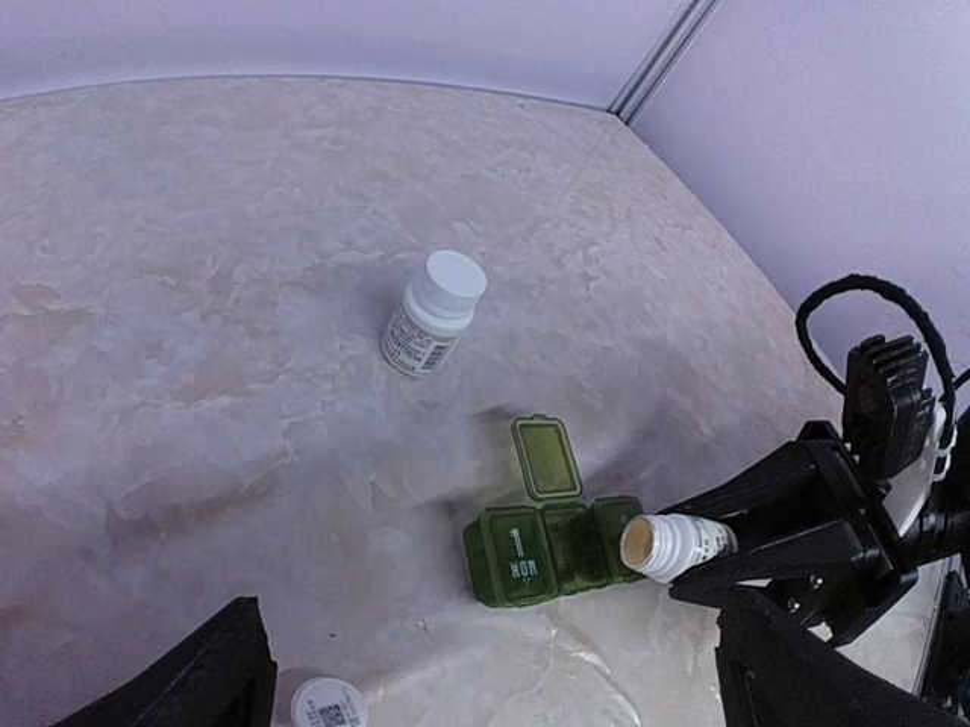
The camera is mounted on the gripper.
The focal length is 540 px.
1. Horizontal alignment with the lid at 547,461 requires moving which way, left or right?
right
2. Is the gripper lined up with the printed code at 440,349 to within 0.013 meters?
nope
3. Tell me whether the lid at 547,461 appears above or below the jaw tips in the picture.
above
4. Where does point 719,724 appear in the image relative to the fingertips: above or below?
below
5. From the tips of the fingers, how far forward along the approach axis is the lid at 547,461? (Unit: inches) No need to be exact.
5 inches
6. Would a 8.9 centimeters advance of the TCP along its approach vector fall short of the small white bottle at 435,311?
yep
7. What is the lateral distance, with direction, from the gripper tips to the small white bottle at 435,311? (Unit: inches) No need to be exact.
left by 1 inch
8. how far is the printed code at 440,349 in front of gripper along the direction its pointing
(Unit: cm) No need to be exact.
16 centimeters
